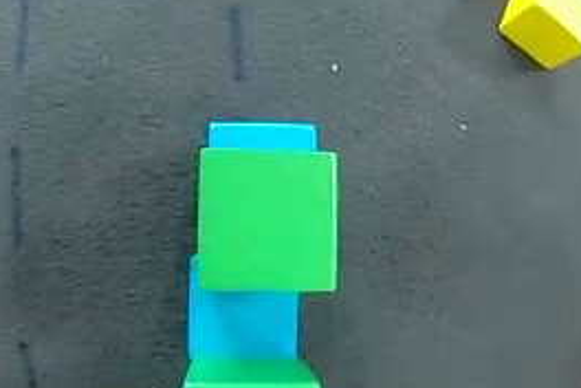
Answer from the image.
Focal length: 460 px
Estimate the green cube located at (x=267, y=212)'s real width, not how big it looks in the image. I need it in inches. Maybe 1.2 inches.
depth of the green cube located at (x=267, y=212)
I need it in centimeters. 9.8 centimeters, roughly.
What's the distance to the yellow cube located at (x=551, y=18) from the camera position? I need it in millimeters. Roughly 141 millimeters from the viewpoint.
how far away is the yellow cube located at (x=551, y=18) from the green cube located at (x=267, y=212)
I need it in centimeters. It's about 14.2 centimeters.
